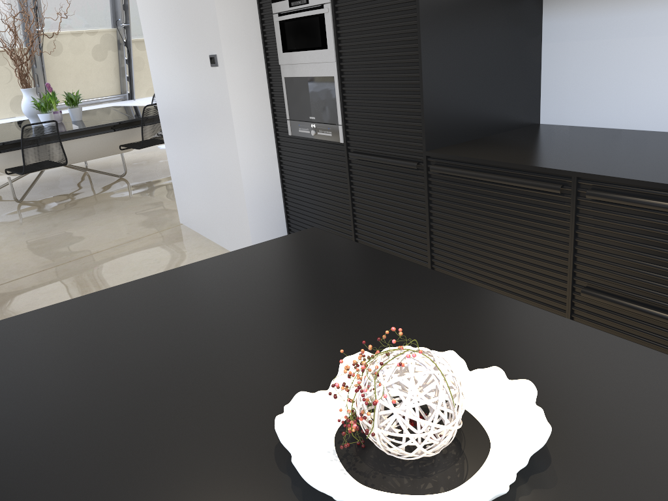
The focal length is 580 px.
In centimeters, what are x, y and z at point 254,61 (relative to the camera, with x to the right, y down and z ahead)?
(-49, -116, 356)

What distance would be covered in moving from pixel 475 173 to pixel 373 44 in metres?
0.84

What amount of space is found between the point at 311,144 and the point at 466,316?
8.18 ft

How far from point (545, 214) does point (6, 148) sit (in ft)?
17.7

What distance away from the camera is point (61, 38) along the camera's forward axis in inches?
360

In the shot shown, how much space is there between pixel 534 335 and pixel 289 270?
0.61 m

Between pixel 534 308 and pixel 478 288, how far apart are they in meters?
0.14

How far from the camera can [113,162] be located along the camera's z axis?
854 cm

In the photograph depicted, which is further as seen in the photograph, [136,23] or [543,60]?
[136,23]

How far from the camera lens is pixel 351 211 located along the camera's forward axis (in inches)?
128

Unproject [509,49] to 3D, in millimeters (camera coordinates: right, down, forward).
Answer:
(842, -967, 2781)

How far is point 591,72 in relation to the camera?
2.73m

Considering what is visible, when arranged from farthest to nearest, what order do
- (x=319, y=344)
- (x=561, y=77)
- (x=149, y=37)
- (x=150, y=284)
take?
(x=149, y=37) > (x=561, y=77) > (x=150, y=284) > (x=319, y=344)

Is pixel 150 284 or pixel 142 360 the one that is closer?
pixel 142 360

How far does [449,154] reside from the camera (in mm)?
2519

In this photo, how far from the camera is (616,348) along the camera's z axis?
3.08ft

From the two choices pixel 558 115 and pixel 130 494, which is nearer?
pixel 130 494

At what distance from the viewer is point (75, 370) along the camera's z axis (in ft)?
3.42

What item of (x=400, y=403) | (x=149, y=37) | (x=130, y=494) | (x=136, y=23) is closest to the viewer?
(x=130, y=494)

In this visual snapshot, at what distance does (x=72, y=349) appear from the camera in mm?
1121

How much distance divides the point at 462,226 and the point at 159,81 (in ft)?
9.92

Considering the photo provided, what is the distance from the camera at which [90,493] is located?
2.42 feet

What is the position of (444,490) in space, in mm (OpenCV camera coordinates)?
(131, 284, 684)
